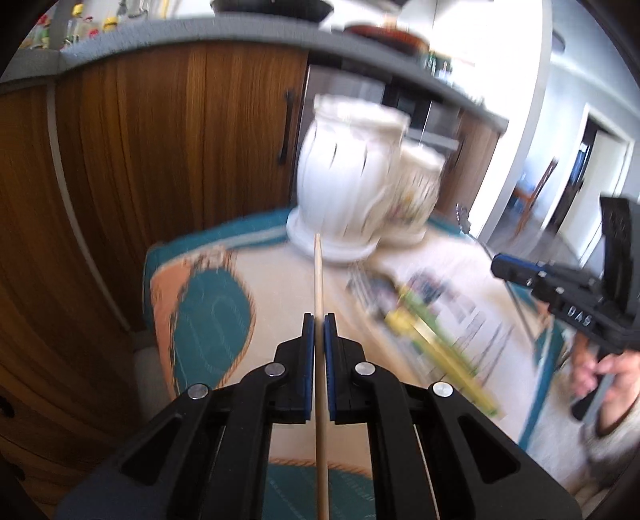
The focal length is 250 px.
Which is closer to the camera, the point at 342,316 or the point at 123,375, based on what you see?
the point at 342,316

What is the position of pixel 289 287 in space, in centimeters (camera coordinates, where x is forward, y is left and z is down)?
(22.1, 2.5, 2.2)

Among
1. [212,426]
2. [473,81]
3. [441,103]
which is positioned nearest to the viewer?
[212,426]

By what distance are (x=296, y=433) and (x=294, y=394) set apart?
0.296ft

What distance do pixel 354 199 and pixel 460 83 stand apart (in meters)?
1.11

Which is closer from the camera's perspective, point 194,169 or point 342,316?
point 342,316

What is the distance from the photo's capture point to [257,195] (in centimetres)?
49.3

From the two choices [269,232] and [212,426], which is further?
[269,232]

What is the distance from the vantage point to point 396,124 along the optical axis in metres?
0.16

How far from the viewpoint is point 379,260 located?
0.27 metres

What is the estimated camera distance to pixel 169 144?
33.0 centimetres

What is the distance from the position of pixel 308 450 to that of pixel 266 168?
1.542ft

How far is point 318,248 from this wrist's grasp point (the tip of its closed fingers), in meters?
0.05

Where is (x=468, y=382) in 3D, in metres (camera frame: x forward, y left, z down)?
(0.165, -0.131, 0.103)

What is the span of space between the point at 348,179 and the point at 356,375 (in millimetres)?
150

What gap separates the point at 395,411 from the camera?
0.05 meters

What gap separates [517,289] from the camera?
0.28 meters

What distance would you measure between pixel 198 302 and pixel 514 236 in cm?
258.2

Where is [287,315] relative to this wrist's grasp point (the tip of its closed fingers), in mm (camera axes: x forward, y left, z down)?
(67, 24, 8)

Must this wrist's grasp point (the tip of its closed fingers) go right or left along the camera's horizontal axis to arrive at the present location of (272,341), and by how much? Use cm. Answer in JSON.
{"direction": "left", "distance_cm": 3.3}

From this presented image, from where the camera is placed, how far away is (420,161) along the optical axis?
0.714 feet

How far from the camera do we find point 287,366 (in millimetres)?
78

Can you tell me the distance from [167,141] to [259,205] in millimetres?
242

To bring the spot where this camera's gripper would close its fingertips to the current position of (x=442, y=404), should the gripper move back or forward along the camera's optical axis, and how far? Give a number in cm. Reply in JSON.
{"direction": "back", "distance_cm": 7.7}

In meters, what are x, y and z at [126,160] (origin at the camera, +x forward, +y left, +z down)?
(0.299, 0.324, -0.174)

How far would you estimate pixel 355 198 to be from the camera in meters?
0.19

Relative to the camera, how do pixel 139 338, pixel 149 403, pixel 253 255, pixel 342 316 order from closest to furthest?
pixel 342 316 < pixel 253 255 < pixel 149 403 < pixel 139 338
